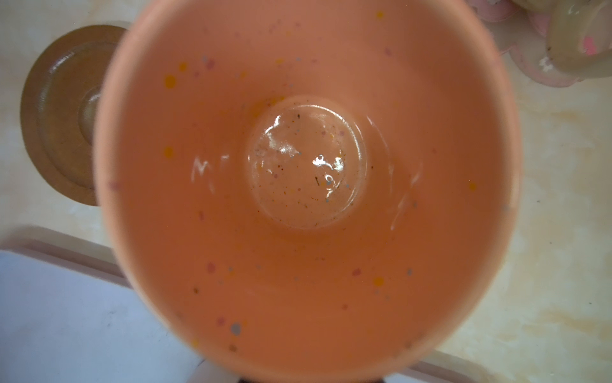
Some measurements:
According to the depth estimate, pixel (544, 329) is 148 mm from the camera.
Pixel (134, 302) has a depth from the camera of 150 mm.
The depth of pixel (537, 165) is 145 mm.
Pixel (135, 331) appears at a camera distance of 151 mm.
